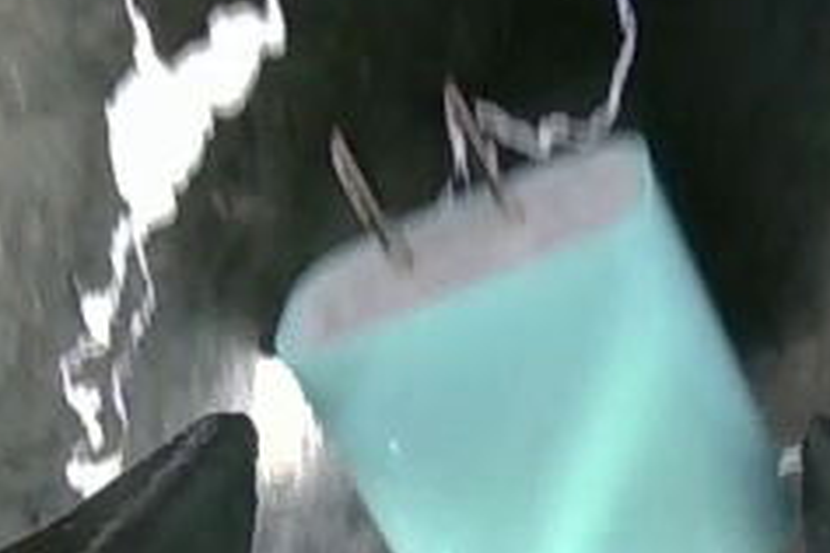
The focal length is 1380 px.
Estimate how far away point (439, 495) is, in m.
0.141
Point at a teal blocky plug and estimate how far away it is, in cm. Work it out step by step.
Position in the image: (534, 428)
Edges: (335, 448), (701, 288)
Apparent size = sqrt((701 - 335)^2 + (448 - 288)^2) = 399 px
Physical size: about 4.1 cm
Distance = focal length * physical size / apparent size = 1380 * 4.1 / 399 = 14.2 cm
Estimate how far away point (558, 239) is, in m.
0.134
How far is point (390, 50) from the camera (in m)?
0.148
